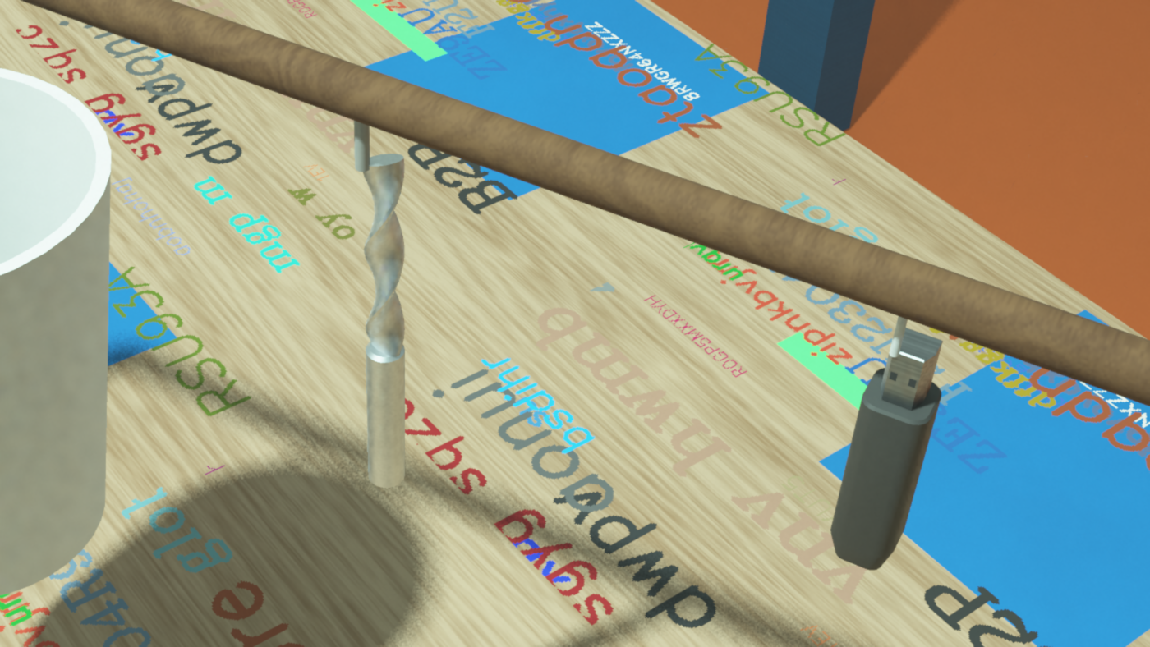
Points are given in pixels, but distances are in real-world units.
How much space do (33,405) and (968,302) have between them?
7.65 inches

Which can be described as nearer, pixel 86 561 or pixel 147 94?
pixel 86 561

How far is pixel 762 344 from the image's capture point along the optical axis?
59.8 centimetres

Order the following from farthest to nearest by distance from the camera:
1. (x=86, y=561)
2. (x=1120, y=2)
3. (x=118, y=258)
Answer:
1. (x=1120, y=2)
2. (x=118, y=258)
3. (x=86, y=561)

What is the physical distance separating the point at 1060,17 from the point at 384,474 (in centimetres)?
200.2

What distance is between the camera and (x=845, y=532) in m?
0.331

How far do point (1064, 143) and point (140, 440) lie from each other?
5.399 ft

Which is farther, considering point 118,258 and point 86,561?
point 118,258

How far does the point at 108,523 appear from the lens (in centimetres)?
51.8

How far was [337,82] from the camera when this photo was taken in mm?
325

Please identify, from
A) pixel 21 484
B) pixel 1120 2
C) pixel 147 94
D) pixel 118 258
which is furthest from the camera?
pixel 1120 2

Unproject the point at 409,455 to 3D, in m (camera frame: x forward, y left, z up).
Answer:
(0.547, 0.052, -0.042)

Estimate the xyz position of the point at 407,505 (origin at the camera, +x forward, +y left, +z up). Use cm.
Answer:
(53.1, 5.1, -5.6)

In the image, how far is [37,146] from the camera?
386 mm

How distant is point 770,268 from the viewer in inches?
11.83

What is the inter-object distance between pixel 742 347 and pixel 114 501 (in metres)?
0.215

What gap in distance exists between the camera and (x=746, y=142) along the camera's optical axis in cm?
69.1

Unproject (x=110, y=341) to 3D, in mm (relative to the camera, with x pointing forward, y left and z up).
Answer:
(578, 155, -6)

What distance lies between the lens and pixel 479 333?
59.3 centimetres

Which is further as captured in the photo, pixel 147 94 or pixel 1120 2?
pixel 1120 2

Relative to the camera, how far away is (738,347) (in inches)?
23.48

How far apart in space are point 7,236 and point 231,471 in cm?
15.1
